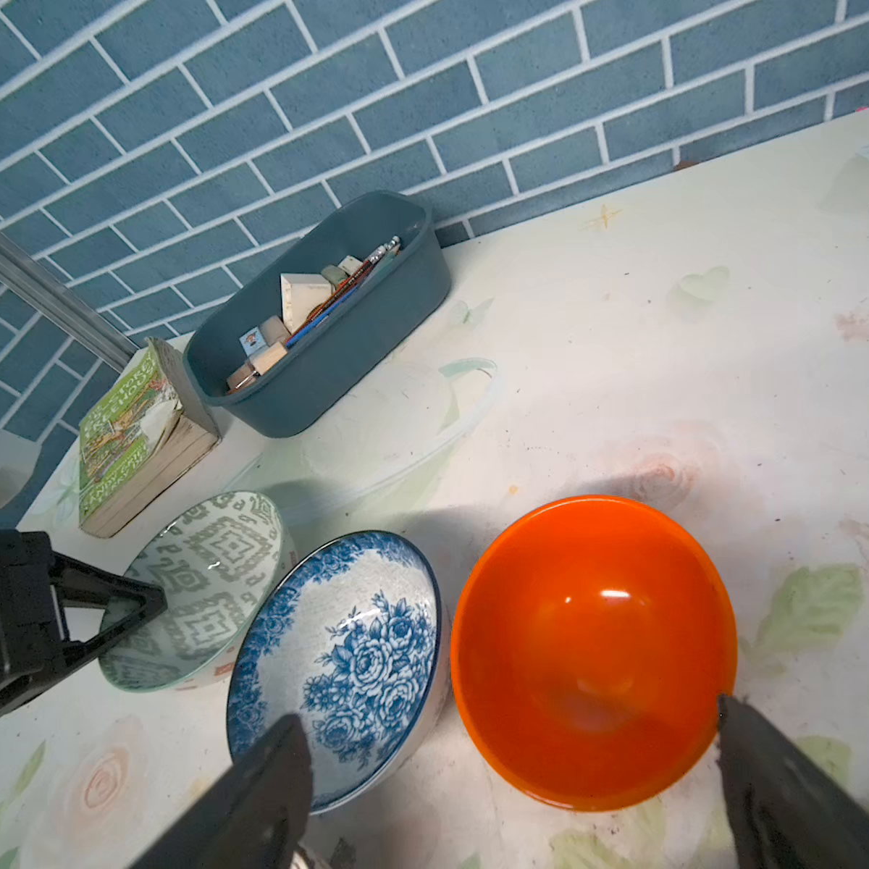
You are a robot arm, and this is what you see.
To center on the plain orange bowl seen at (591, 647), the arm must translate right.
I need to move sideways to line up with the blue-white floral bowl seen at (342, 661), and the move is four inches to the left.
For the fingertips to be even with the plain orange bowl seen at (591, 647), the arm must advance four inches.
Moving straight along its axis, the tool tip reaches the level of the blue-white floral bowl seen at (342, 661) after five inches.
